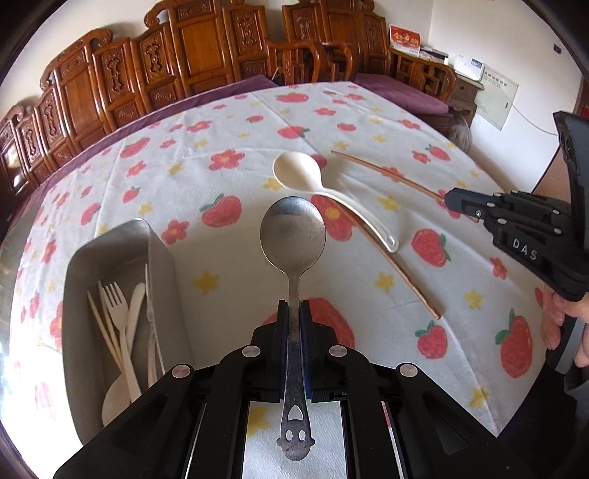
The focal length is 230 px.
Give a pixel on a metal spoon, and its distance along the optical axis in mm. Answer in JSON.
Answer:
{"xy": [293, 236], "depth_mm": 147}

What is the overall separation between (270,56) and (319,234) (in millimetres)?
1194

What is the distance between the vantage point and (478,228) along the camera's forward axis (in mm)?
232

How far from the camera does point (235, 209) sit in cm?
24.9

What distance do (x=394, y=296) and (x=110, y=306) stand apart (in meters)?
0.280

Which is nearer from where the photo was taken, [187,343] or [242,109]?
[187,343]

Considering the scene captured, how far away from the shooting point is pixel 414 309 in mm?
181

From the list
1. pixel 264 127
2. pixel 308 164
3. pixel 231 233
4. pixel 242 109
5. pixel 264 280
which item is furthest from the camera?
pixel 242 109

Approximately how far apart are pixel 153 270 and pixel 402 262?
0.737 feet

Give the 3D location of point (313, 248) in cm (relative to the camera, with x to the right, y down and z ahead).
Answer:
(1.2, -0.2, 14.6)

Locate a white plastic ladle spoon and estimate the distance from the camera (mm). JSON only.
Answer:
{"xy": [306, 177], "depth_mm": 264}

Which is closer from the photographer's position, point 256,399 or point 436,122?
point 256,399

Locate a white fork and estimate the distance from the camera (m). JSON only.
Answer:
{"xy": [118, 302], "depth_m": 0.173}

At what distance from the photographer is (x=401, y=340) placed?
167mm

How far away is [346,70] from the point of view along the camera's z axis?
595 mm

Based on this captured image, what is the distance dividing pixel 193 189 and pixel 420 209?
0.960 ft

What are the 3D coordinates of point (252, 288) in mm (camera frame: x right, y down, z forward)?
(-37, 33, 197)

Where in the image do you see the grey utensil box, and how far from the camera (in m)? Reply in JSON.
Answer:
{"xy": [122, 251], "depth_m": 0.193}

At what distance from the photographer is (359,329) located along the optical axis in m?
0.175

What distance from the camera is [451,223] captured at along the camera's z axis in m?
0.236

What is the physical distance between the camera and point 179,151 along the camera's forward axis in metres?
0.333
